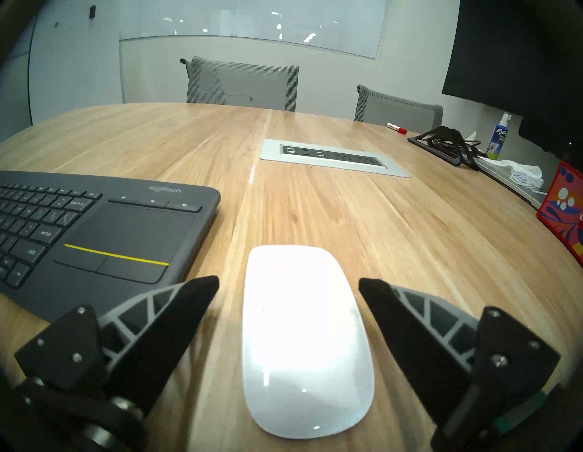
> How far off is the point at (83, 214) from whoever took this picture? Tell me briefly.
Roughly 13.9cm from the viewpoint.
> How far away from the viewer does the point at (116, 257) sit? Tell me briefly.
11.7cm.
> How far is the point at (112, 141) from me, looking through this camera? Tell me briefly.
The camera is 33.3cm from the point at (112, 141).
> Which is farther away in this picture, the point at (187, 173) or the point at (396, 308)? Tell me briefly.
That would be the point at (187, 173).
